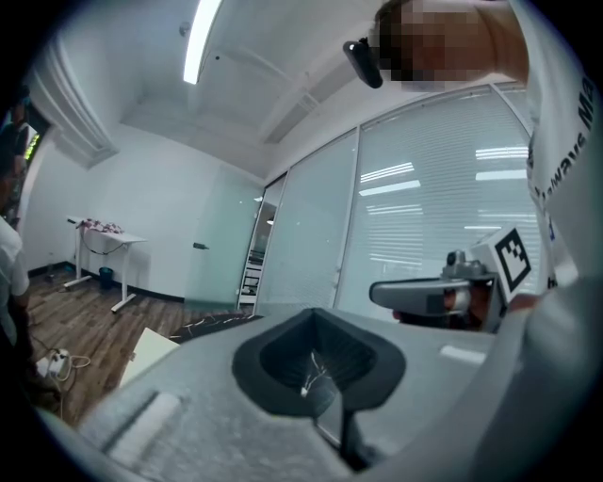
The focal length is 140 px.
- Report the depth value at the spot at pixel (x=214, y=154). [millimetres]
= 1907
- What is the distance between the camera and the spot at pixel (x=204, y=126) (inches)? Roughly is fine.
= 68
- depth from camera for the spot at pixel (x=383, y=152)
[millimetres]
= 761
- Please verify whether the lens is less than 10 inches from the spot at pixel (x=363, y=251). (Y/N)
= N
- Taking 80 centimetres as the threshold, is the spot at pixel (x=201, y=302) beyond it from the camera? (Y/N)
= Y
